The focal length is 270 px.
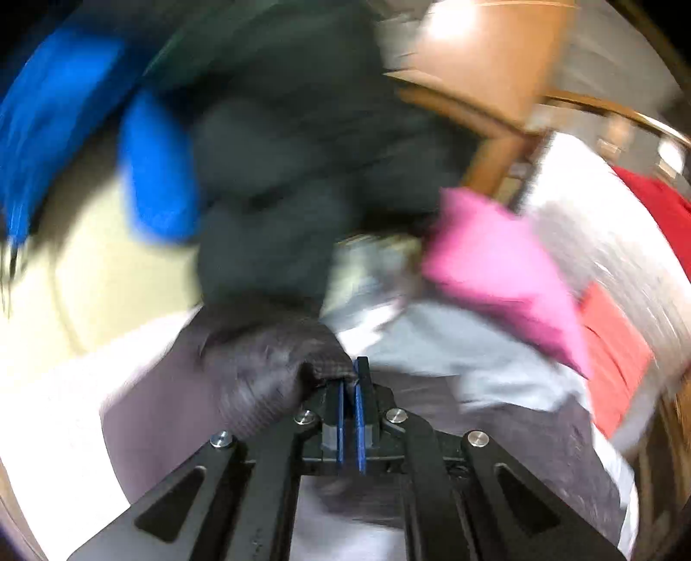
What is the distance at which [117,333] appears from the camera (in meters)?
0.244

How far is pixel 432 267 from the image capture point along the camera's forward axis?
32.3 cm

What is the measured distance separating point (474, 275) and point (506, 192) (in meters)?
0.536

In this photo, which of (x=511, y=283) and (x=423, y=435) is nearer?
(x=423, y=435)

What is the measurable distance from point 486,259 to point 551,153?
0.636 m

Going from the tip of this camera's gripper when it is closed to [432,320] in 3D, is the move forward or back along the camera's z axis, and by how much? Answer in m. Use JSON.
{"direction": "forward", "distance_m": 0.259}

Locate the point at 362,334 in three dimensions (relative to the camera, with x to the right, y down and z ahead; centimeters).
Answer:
(2.3, 5.1, 34.9)

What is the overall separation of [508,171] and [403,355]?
60.6cm

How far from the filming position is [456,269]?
30.4 centimetres

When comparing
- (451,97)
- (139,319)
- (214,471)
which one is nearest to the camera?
(214,471)

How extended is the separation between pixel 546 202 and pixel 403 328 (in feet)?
2.221

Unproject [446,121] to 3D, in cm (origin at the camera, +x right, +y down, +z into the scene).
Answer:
(27.0, -46.5, 55.5)

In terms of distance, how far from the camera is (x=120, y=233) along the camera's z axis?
243mm

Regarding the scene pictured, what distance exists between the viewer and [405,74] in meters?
0.557

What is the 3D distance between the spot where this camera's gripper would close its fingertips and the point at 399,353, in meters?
0.233

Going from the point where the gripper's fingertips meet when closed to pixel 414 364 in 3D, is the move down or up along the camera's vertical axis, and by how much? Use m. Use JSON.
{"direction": "down", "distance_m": 0.056}

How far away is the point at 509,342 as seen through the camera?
0.372m

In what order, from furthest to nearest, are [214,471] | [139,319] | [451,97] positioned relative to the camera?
[451,97] → [139,319] → [214,471]

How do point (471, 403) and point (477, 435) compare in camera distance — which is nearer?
point (477, 435)

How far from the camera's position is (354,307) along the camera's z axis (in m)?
0.370

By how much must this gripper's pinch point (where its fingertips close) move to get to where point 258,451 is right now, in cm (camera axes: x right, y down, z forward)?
(-2.3, 0.7, -7.1)

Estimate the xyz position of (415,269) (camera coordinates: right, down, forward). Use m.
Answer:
(0.111, -0.042, 0.410)

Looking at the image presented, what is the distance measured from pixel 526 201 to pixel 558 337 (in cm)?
57.3

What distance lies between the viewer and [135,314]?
0.270 meters

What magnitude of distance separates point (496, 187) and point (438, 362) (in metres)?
0.541

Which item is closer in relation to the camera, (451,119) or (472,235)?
(472,235)

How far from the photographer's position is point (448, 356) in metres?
0.357
